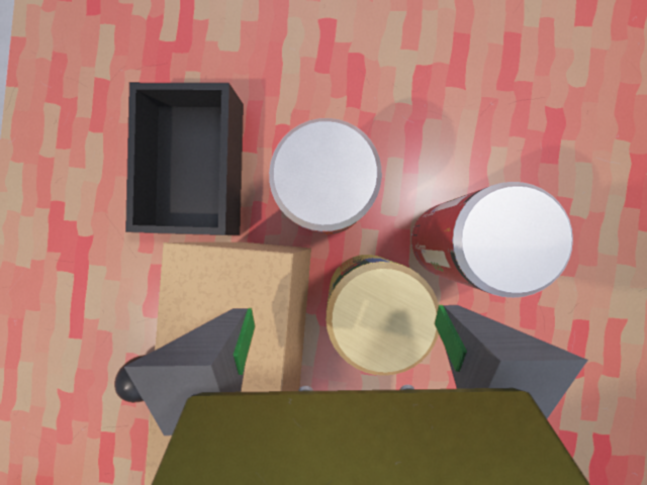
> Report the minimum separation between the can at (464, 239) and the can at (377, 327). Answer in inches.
approximately 1 inch
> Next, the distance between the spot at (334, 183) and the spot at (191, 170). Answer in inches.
approximately 7 inches
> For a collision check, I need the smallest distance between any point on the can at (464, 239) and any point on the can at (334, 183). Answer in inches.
approximately 2 inches
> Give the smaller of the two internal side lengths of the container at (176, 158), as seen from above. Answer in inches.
approximately 3 inches
